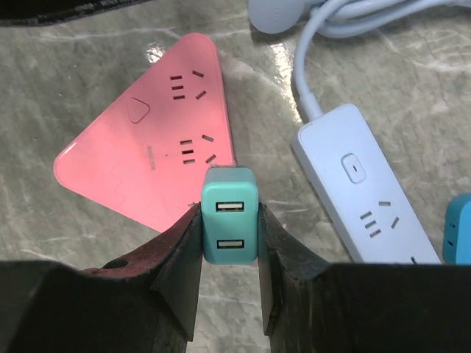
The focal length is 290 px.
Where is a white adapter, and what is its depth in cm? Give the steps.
Position in the image: (350, 174)
Edge pixels: (329, 216), (397, 180)
Span in pixels = √((397 − 329)² + (216 − 180)²) = 77 px
Real span ≈ 4.7 cm
Distance from the camera = focal length × real span ÷ span in pixels = 290 × 4.7 ÷ 77 = 17.7 cm
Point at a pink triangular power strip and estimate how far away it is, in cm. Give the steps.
Position in the image: (141, 159)
Edge pixels: (101, 203), (223, 88)
Span in pixels = √((223 − 101)² + (203 − 88)²) = 168 px
Real span ≈ 10.9 cm
Distance from the camera = focal length × real span ÷ span in pixels = 290 × 10.9 ÷ 168 = 18.8 cm
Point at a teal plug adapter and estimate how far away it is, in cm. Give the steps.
Position in the image: (229, 194)
Edge pixels: (202, 215), (257, 215)
Span in pixels = 257 − 202 = 55 px
Real span ≈ 2.5 cm
Distance from the camera = focal length × real span ÷ span in pixels = 290 × 2.5 ÷ 55 = 13.2 cm
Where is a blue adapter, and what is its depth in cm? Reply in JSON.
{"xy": [457, 233], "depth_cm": 18.9}
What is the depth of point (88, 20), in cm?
22.6
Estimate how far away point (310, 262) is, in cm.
7.0
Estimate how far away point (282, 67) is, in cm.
20.9
